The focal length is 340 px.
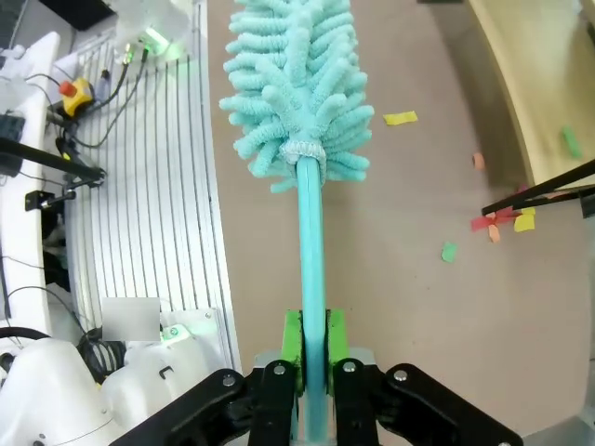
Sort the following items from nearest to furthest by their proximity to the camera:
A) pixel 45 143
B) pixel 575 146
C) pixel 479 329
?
pixel 575 146 → pixel 479 329 → pixel 45 143

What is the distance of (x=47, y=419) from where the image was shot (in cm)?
26.6

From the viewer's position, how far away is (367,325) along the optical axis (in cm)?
46.5

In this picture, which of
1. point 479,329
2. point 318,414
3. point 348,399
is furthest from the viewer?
point 479,329

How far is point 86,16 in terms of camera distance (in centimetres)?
158.3

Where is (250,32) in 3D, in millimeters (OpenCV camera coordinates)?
(-23, -102, 151)

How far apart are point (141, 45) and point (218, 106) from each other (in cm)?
35.9

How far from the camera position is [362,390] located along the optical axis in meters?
0.094

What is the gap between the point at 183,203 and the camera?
2.218 ft

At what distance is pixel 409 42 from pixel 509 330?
0.491 metres

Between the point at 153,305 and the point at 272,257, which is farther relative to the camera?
the point at 153,305

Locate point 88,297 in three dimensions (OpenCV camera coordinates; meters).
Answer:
(-0.508, 0.165, 0.704)

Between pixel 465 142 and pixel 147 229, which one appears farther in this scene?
pixel 147 229

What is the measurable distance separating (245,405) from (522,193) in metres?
0.356

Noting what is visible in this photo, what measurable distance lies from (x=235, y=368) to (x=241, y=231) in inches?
11.66

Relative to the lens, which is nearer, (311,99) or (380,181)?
(311,99)

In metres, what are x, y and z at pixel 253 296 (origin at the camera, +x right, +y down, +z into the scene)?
(-0.064, 0.100, 0.496)

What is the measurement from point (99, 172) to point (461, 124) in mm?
675

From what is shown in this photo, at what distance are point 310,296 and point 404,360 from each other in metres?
0.391

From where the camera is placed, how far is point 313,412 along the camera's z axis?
129 millimetres

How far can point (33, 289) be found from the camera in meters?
0.620

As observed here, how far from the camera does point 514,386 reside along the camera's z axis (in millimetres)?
415

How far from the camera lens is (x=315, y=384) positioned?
0.427ft
